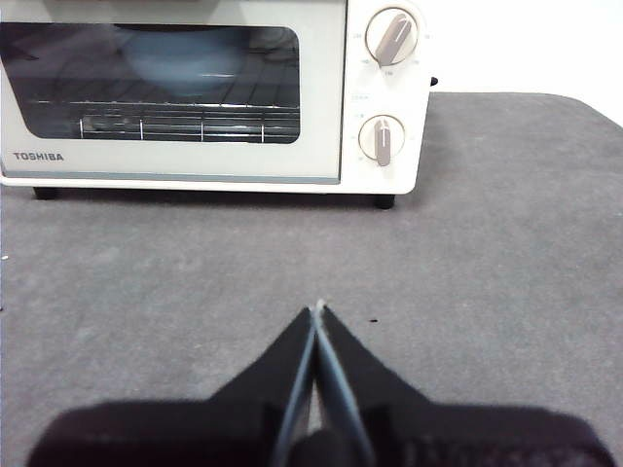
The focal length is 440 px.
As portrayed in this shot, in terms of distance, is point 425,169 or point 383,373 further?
point 425,169

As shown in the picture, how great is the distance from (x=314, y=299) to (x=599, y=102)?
2.289 ft

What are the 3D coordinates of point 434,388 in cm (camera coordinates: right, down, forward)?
(6.6, 9.0, 25.2)

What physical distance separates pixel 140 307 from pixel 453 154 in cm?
38.8

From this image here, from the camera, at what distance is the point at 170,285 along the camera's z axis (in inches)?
12.47

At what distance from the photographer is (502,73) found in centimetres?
72.1

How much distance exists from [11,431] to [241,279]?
6.21 inches

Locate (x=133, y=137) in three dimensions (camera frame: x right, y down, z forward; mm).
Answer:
(-151, -77, 358)

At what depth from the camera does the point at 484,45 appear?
27.40 inches

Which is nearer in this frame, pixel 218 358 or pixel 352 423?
pixel 352 423

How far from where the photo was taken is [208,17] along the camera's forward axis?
1.005 ft

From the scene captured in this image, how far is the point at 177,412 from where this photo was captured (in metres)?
0.056

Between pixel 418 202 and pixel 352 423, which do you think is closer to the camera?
pixel 352 423

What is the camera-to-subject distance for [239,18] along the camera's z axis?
307mm

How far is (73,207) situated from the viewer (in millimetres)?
398

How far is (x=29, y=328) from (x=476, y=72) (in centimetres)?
70.2

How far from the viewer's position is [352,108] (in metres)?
0.340

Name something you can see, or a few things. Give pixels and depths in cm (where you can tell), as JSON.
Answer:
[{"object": "bowl", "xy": [191, 53]}, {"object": "oven", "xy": [322, 97], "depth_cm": 33.9}]
